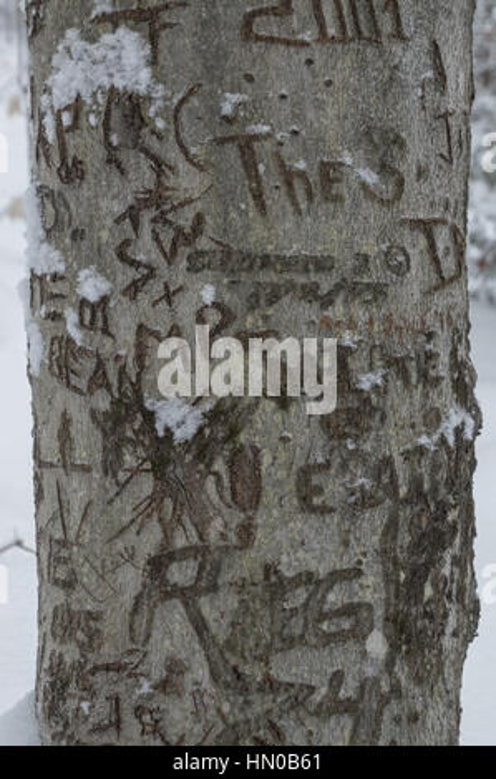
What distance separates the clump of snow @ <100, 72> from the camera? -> approximately 1.41 m
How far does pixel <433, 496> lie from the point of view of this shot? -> approximately 1.47 m
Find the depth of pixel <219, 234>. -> approximately 1.39 m
